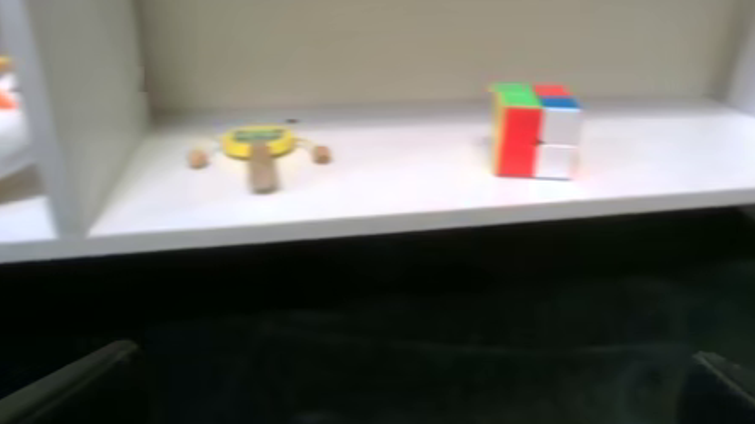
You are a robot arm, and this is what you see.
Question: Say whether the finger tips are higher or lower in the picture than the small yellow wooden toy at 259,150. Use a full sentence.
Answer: The finger tips are lower in the picture.

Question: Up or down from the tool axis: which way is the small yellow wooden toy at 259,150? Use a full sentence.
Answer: For pointing at the small yellow wooden toy at 259,150, the required vertical shift in the gripper frame is down.

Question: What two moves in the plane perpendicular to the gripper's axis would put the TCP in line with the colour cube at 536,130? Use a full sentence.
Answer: The alignment correction needed for the colour cube at 536,130 in the gripper frame is 7.4 cm to the right and 6.5 cm down.

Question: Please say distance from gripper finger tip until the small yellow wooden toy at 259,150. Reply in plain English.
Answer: Straight-line range from the fingertips to the small yellow wooden toy at 259,150: 29.4 cm.

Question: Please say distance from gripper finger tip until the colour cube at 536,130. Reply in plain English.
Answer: Straight-line range from the fingertips to the colour cube at 536,130: 27.8 cm.

